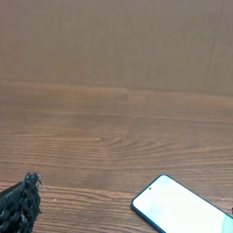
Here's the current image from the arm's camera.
Which of the two, the surface at [66, 98] or the surface at [49, 116], is further from the camera?
1) the surface at [66, 98]
2) the surface at [49, 116]
=> 1)
Which of the two, the cardboard wall at [140, 45] or the surface at [182, 186], is further from the camera?
1) the cardboard wall at [140, 45]
2) the surface at [182, 186]
=> 1)
Which of the two, the surface at [198, 92] or the surface at [161, 200], is further from the camera?
1) the surface at [198, 92]
2) the surface at [161, 200]
=> 1)
Which of the two, the surface at [201, 185] or the surface at [95, 82], is further from the camera?
1) the surface at [95, 82]
2) the surface at [201, 185]
=> 1)
Estimate the distance that separates the cardboard wall at [140, 45] and the surface at [201, 185].
1) 154 mm
2) 247 mm
3) 396 mm
=> 3)
